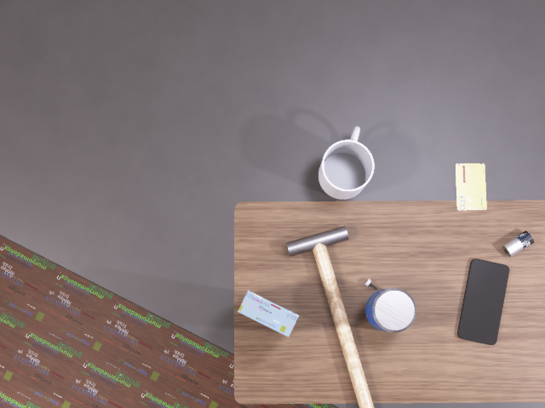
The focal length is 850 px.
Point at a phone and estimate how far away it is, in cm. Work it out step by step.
Position in the image: (483, 302)
Opposite edges: (476, 342), (490, 262)
Size in pixels = sqrt((490 - 476)^2 + (342 - 262)^2) = 81 px
Real size ≈ 14.6 cm
Distance = focal length * real size / size in pixels = 850 * 14.6 / 81 = 153.2 cm
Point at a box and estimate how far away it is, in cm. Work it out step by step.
Position in the image: (268, 314)
Opposite edges: (242, 300), (293, 326)
Size in pixels = sqrt((293 - 242)^2 + (326 - 300)^2) = 57 px
Real size ≈ 8.9 cm
Distance = focal length * real size / size in pixels = 850 * 8.9 / 57 = 132.7 cm
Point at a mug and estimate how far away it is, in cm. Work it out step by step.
Position in the image: (346, 168)
Opposite edges: (322, 187), (369, 150)
Size in pixels = sqrt((369 - 322)^2 + (187 - 150)^2) = 60 px
Real size ≈ 10.6 cm
Distance = focal length * real size / size in pixels = 850 * 10.6 / 60 = 150.2 cm
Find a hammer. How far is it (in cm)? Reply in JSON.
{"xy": [335, 303], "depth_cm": 149.8}
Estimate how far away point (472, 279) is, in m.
1.521
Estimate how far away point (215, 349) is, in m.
2.235
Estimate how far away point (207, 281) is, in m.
1.527
